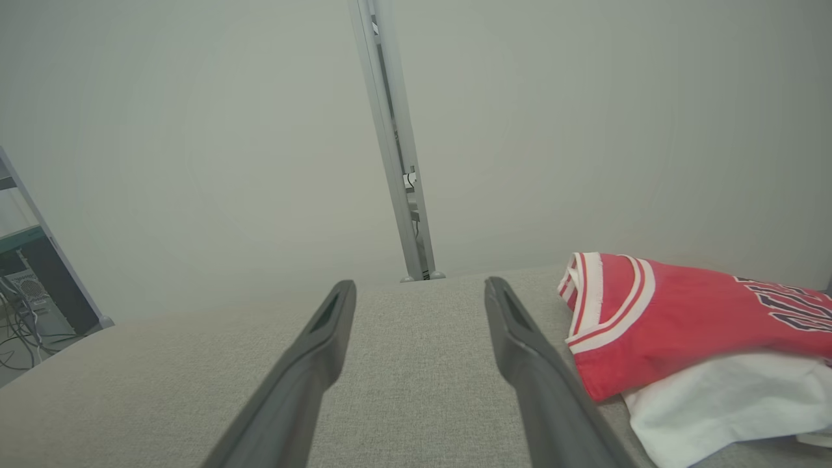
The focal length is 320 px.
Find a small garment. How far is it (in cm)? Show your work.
Pixel: (749, 395)
Opposite edges: (719, 356), (743, 440)
Apparent span = sqrt((743 - 719)^2 + (440 - 356)^2) = 87 px
Physical span: about 5.5 cm
Distance = focal length * physical span / apparent span = 320 * 5.5 / 87 = 20.2 cm
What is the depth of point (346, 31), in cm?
58.0
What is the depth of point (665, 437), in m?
0.202
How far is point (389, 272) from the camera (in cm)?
76.8
